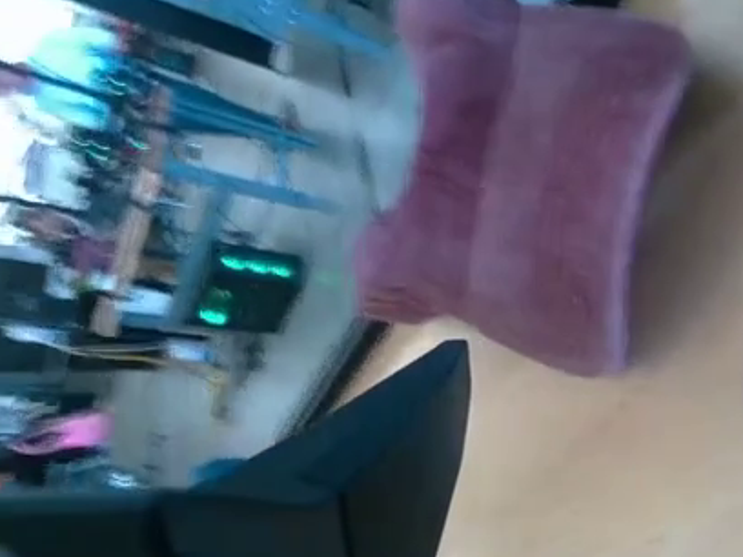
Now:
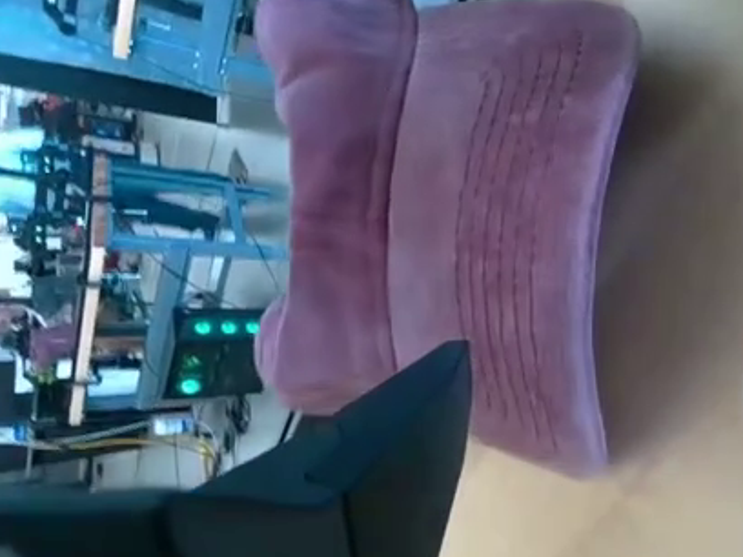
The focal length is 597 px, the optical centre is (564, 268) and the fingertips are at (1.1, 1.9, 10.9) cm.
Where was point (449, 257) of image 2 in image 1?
[534, 193]
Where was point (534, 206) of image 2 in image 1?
[602, 163]
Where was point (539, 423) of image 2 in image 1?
[576, 319]
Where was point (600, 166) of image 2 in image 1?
[655, 141]
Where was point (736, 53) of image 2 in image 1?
out of view
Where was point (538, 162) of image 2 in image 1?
[610, 134]
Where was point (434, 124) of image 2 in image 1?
[534, 97]
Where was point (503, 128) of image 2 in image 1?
[587, 107]
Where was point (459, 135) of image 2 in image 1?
[554, 107]
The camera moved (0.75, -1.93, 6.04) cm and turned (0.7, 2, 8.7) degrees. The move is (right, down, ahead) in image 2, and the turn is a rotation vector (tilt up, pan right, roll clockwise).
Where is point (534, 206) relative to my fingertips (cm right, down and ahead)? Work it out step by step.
Match in image 1: (602, 163)
Lens distortion: small
Corrected for the turn = (602, 163) rotated by (-0.7, -2, -8.7) degrees = (565, 168)
Parallax in y = 168 - 206 = -38 px
Pixels from centre = 168 - 268 = -100 px
Depth = (focal length * move down - pixels from centre * move ahead) / parallax = (597 * (-1.93) - (-100) * 6.04) / (-38) = (-1152.21 - (-604)) / (-38) = -548.21 / (-38) = 14.4 cm
Right of the camera = (x - centre x) * depth / focal length = (534 - 564) * 14.4 / 597 = -0.7 cm
Down from the camera = (y - centre y) * depth / focal length = (206 - 268) * 14.4 / 597 = -1.5 cm
From the fingertips = (right, down, depth) - fingertips = (-0.7, -1.5, 14.4) - (1.1, 1.9, 10.9) = (-1.8, -3.4, 3.5) cm
Is that point where the fingertips would close? no
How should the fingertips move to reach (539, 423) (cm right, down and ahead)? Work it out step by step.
Match in image 1: (576, 319)
Lens distortion: small
Corrected for the turn = (576, 319) rotated by (-0.7, -2, -8.7) degrees = (563, 325)
Parallax in y = 325 - 423 = -98 px
Pixels from centre = 325 - 268 = 57 px
Depth = (focal length * move down - pixels from centre * move ahead) / parallax = (597 * (-1.93) - 57 * 6.04) / (-98) = (-1152.21 - 344.28) / (-98) = -1496.49 / (-98) = 15.3 cm
Right of the camera = (x - centre x) * depth / focal length = (539 - 564) * 15.3 / 597 = -0.6 cm
Down from the camera = (y - centre y) * depth / focal length = (423 - 268) * 15.3 / 597 = 4.0 cm
From the fingertips = (right, down, depth) - fingertips = (-0.6, 4.0, 15.3) - (1.1, 1.9, 10.9) = (-1.7, 2.1, 4.4) cm
Is that point where the fingertips would close? no
